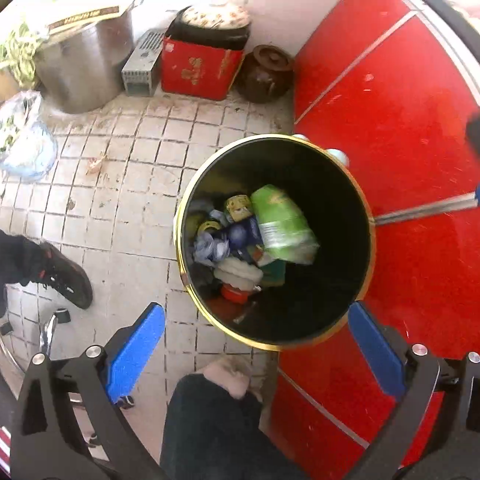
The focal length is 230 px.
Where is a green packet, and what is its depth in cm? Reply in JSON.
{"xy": [283, 218], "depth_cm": 31.8}
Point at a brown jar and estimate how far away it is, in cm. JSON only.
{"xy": [264, 74], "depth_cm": 63.0}
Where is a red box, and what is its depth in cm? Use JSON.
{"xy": [198, 70], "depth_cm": 58.3}
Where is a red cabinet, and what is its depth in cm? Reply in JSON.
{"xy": [420, 148], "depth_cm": 25.1}
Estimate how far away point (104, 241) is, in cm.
60.0
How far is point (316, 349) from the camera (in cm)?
45.6
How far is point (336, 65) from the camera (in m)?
0.450
